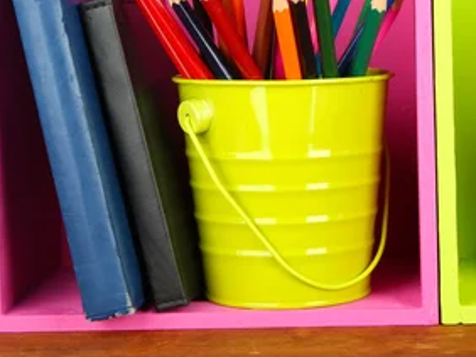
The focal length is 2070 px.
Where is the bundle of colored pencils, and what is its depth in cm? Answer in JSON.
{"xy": [279, 14], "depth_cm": 92.7}
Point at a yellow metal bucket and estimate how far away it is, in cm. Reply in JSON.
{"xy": [287, 188], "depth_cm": 93.7}
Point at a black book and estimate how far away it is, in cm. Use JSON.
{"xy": [146, 146], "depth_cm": 93.1}
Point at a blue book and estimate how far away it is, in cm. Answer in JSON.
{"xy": [56, 49], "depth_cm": 91.7}
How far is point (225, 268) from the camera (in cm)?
95.0
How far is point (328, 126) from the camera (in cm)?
93.9
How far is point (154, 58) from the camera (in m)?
0.977
